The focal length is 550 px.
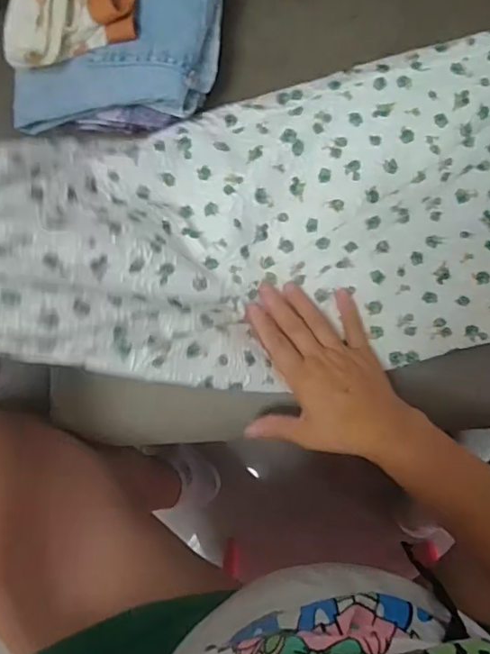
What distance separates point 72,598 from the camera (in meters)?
0.45

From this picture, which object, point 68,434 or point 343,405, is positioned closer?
point 343,405

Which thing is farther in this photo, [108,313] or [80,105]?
[80,105]

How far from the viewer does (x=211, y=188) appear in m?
0.49

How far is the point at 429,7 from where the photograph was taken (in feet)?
1.82

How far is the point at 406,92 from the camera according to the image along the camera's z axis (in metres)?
0.50

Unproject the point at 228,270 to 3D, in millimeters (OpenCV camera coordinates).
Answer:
(-11, -47, 483)

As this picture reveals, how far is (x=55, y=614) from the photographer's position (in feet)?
1.47

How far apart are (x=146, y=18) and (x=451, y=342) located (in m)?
0.37

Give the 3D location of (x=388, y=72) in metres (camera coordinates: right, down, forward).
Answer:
(0.134, -0.229, 0.502)

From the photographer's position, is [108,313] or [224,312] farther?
[224,312]

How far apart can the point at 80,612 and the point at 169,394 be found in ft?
0.67

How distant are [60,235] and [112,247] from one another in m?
0.04

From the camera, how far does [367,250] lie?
48.8 centimetres

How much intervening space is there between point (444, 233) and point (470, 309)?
2.84 inches

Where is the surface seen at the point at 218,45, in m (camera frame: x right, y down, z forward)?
(-0.020, -0.244, 0.495)

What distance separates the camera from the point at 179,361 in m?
0.40

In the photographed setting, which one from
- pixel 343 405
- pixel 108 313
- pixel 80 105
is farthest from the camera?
pixel 80 105

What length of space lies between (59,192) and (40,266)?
0.07m

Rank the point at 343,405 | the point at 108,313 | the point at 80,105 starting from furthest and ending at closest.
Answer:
the point at 80,105 > the point at 343,405 > the point at 108,313

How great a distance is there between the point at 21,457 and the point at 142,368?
0.556ft

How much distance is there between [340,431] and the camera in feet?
1.39

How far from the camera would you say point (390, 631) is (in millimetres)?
368
